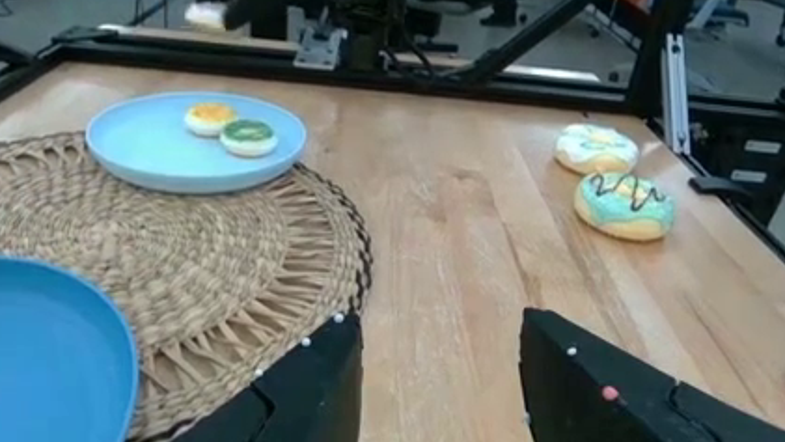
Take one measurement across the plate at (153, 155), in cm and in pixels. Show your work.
Actual size ≈ 17.9 cm
Edges: (88, 142), (304, 142)
Apparent size = 304 − 88 = 216 px
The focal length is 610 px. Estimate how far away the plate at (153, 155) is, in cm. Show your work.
Depth = focal length × actual size ÷ apparent size = 610 × 17.9 ÷ 216 = 50.6 cm
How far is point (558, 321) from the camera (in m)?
0.099
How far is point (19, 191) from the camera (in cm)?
45.5
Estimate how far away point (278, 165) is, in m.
0.500
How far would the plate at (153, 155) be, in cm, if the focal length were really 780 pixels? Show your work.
Depth = focal length × actual size ÷ apparent size = 780 × 17.9 ÷ 216 = 64.6 cm
